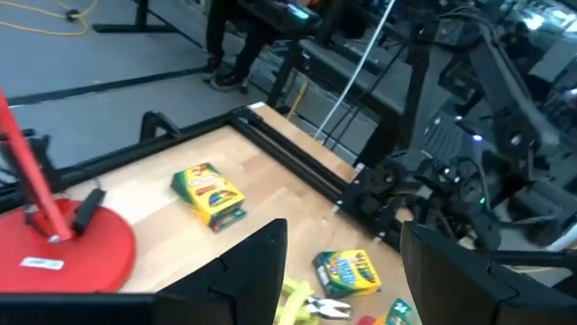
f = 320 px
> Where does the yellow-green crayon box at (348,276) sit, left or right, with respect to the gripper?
right
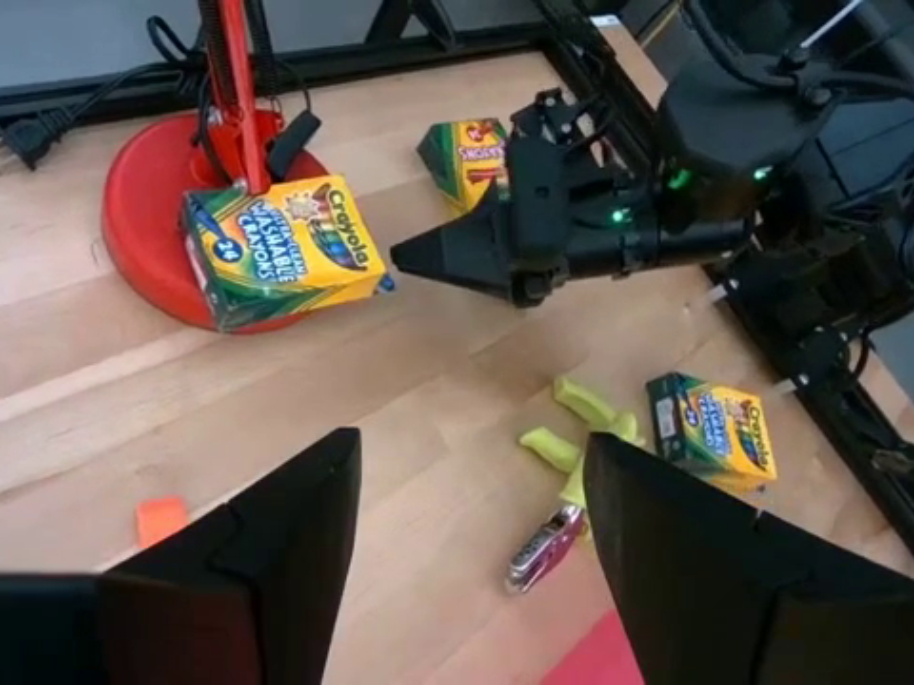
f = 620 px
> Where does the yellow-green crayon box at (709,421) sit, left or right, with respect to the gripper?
right
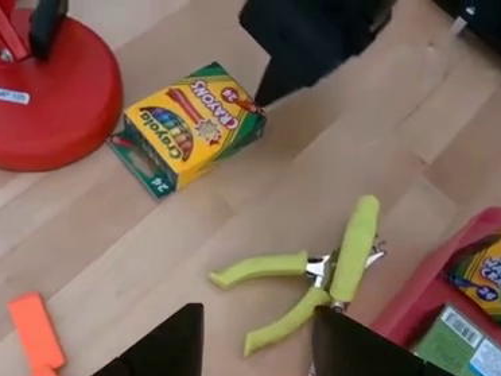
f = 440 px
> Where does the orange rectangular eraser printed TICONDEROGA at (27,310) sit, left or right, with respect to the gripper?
left
